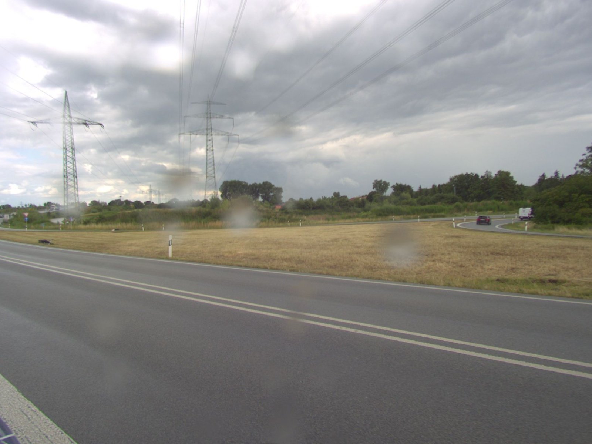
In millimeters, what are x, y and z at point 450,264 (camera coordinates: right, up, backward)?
(5040, -1363, -12505)

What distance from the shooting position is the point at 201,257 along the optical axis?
17.7 m

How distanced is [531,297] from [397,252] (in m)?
9.39

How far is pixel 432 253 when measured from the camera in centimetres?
1562

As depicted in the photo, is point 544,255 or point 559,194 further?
point 559,194

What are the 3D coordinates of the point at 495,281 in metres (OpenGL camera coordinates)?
(5.11, -1.48, -9.93)

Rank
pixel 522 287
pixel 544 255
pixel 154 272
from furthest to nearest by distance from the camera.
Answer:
pixel 544 255 > pixel 154 272 > pixel 522 287

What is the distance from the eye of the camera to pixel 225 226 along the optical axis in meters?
73.9

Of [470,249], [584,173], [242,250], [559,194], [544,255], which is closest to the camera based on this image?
[544,255]

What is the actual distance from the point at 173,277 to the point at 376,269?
6451 millimetres

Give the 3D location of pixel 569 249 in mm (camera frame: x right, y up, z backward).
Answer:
(11230, -1080, -16112)

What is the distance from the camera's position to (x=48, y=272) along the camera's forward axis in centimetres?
1173

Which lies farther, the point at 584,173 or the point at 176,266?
the point at 584,173

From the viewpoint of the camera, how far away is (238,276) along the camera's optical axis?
10656mm

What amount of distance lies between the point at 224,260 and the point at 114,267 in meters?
4.63

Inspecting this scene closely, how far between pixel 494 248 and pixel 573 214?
44399 millimetres

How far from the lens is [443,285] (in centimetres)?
904

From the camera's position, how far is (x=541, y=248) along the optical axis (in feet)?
55.9

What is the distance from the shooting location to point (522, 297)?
7.14 meters

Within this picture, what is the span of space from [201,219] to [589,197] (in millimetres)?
64218

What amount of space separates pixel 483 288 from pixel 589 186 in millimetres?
55474

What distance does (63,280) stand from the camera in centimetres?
966

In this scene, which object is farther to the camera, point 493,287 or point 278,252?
point 278,252
